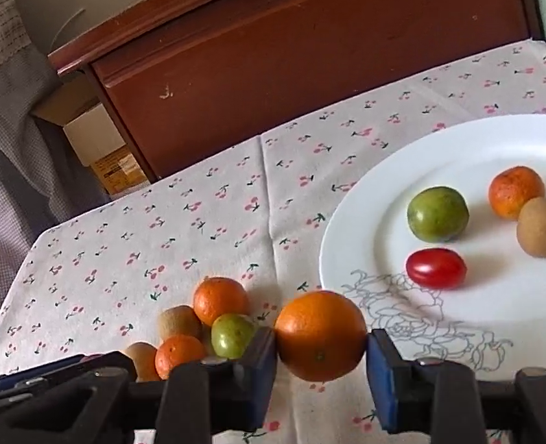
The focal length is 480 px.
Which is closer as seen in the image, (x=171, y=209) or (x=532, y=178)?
(x=532, y=178)

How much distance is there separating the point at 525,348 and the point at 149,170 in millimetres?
445

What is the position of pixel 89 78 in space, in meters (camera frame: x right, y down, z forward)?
(-0.195, -0.150, 0.468)

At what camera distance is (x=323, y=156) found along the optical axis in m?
0.380

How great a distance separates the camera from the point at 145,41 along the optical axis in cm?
43.7

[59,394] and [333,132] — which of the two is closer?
[59,394]

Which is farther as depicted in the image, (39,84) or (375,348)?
(39,84)

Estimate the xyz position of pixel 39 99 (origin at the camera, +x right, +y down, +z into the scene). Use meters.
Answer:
(-0.362, -0.186, 0.667)

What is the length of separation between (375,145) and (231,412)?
0.295 metres

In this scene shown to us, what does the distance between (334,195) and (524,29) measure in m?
0.283

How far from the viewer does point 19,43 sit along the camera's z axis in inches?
26.09

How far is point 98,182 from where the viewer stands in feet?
2.317

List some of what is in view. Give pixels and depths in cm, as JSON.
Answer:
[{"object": "round orange mandarin", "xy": [320, 335], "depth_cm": 13.7}]

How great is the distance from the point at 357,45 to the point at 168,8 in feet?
0.589

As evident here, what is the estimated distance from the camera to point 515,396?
0.080 metres

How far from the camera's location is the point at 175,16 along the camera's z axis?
0.410 metres

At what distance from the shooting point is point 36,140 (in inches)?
24.66

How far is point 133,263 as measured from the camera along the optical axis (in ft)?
1.247
